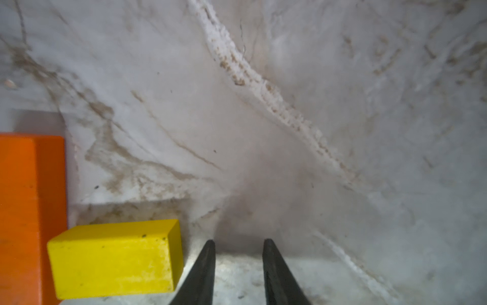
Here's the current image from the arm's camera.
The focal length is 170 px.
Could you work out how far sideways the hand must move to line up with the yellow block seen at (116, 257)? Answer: left 6 cm
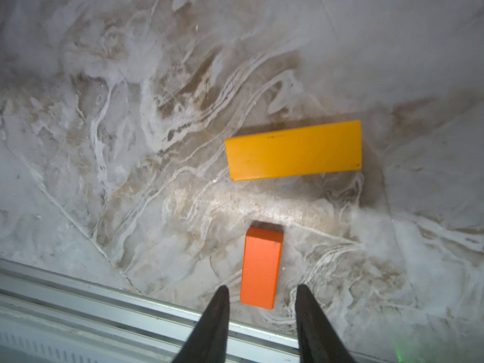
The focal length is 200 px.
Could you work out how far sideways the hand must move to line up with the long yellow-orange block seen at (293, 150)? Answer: right 2 cm
